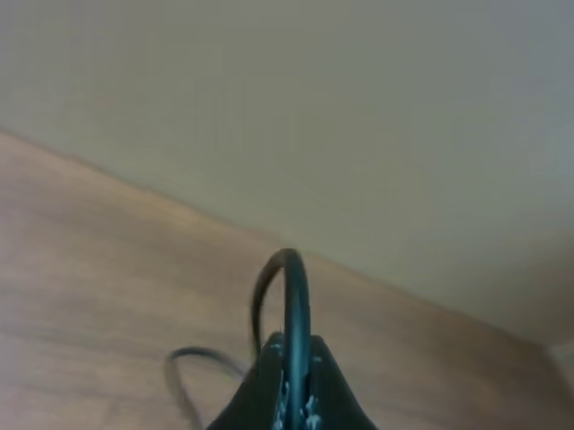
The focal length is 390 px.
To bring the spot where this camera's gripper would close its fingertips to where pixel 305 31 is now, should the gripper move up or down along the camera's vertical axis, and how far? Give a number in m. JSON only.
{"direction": "up", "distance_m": 0.231}

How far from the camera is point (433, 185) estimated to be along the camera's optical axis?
563 millimetres

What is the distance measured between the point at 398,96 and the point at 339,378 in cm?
45.2

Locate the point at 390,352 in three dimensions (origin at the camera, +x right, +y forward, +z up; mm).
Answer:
(160, 591, -213)

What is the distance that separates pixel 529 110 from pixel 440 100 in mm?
122

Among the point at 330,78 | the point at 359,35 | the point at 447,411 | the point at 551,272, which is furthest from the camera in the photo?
the point at 551,272

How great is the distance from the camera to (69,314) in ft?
1.248

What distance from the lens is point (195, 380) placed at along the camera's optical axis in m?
0.404

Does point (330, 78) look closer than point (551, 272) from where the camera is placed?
Yes

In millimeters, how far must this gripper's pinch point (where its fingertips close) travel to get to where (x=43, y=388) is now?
333

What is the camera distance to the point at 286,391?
7.1 centimetres

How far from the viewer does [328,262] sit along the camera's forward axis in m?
0.658

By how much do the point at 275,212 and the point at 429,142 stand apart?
240mm

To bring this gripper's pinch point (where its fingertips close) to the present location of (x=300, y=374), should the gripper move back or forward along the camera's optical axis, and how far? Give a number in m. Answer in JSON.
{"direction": "back", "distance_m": 0.021}

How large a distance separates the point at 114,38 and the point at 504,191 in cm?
55.8

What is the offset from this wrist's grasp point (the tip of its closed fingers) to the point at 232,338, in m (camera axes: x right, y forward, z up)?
(-0.066, 0.366, -0.113)

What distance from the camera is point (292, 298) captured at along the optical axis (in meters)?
0.087

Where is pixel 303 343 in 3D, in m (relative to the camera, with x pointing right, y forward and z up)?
(0.003, 0.080, -0.026)

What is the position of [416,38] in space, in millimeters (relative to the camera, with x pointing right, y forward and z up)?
(144, 422, 195)

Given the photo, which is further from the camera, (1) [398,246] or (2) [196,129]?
(1) [398,246]

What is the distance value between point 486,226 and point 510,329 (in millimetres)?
365

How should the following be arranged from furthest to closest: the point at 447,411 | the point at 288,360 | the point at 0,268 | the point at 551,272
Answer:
the point at 551,272
the point at 447,411
the point at 0,268
the point at 288,360

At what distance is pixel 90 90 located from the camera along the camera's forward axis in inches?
17.64

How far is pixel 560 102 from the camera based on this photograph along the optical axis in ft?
1.568

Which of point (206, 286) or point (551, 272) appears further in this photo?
point (551, 272)

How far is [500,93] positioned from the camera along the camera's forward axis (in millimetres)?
468

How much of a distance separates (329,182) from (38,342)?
0.382m
